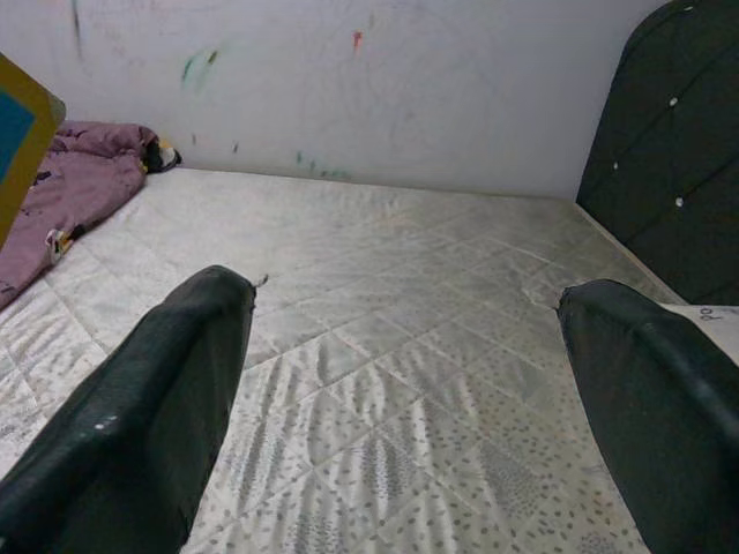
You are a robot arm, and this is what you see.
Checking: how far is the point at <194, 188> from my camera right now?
47.6in
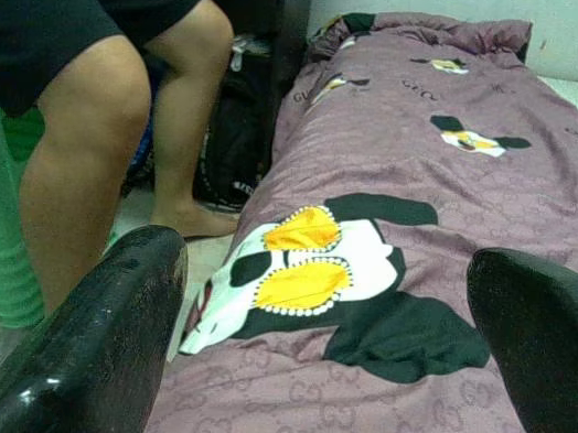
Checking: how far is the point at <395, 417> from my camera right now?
7.9in
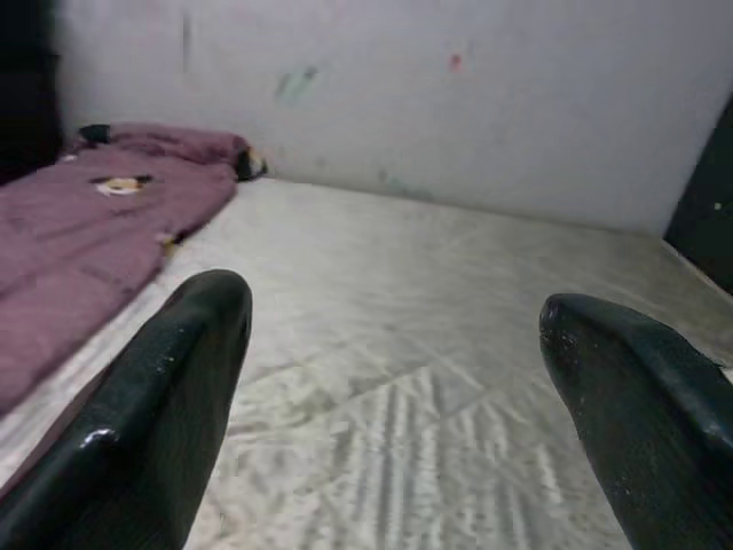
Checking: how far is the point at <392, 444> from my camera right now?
22.4in
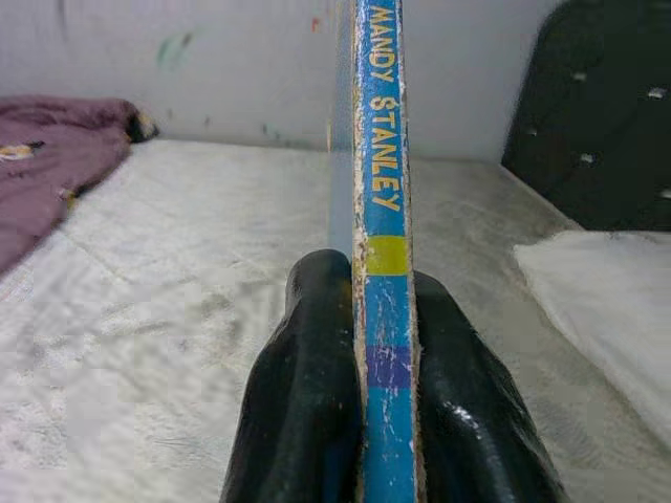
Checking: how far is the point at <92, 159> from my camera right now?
42.4in
